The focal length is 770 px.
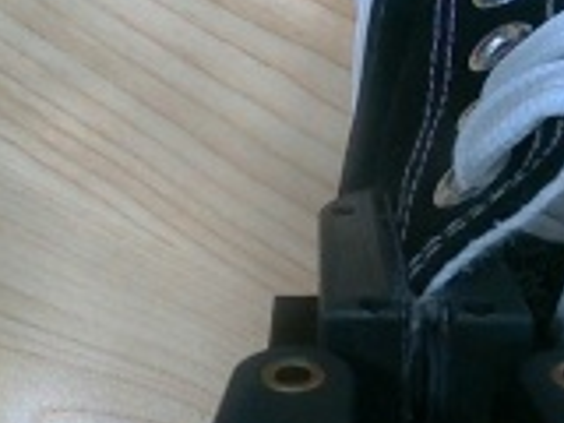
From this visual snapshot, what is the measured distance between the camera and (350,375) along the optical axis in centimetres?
7.2

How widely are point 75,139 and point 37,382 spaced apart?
5.4cm

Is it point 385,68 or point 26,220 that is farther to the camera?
point 26,220

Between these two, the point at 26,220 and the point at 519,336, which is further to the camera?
the point at 26,220

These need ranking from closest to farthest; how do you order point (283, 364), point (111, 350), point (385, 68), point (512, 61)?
point (283, 364)
point (512, 61)
point (385, 68)
point (111, 350)

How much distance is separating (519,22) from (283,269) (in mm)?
73

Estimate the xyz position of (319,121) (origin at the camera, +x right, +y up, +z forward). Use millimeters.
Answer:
(9, 20, 176)

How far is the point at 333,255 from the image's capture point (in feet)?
0.296

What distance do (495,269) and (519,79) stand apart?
0.027m

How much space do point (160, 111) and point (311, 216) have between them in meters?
0.043

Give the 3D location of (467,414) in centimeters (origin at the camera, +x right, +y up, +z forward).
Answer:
(1.9, -2.1, 7.9)

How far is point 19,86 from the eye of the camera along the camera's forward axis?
0.586ft

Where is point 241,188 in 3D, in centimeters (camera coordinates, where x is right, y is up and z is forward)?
(-0.9, 0.5, 17.1)

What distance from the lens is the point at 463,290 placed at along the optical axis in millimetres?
83

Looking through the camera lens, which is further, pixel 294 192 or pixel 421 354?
pixel 294 192

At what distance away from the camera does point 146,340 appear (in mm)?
162

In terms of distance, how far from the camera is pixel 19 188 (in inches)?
6.75

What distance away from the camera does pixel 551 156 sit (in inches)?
3.62

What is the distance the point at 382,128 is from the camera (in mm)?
128

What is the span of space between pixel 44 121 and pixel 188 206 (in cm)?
3.9

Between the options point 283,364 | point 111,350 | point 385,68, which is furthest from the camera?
point 111,350

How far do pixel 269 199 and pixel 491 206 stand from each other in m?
0.082

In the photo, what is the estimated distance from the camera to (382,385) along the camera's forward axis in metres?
0.079
